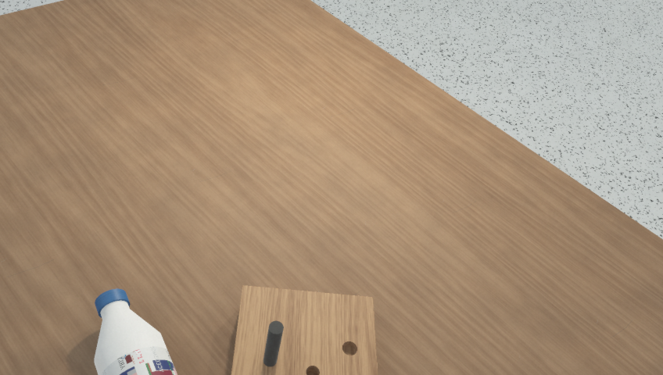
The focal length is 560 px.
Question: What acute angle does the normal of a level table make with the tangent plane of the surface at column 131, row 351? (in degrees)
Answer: 89

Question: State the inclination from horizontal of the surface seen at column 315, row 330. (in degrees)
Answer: 0

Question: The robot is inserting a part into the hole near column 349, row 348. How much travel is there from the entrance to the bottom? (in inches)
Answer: 0.3

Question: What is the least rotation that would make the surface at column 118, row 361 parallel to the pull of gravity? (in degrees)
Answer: 65

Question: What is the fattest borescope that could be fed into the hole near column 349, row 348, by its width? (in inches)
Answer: 0.6

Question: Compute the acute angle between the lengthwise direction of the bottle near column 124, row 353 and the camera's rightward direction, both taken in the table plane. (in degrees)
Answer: 60

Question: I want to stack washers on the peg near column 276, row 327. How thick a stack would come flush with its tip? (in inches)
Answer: 2.4

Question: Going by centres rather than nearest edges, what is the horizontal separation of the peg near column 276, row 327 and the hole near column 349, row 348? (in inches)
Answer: 3.1

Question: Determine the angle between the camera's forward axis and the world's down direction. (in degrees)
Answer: 45

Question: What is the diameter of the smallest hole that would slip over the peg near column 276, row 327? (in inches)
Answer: 0.5

